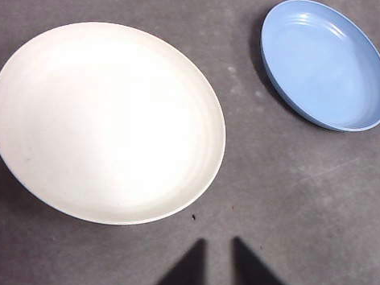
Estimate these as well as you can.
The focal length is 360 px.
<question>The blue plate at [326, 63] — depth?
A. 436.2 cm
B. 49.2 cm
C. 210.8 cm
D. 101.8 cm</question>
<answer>B.</answer>
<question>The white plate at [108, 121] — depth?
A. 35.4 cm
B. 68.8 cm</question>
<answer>A.</answer>
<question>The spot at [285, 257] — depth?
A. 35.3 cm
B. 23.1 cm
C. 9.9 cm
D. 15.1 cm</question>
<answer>A.</answer>
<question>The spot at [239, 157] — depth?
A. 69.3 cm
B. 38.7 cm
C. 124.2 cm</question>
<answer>B.</answer>
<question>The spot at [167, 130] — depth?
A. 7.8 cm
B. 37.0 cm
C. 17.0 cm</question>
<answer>B.</answer>
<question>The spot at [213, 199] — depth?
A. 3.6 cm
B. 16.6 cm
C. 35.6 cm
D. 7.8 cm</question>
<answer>C.</answer>
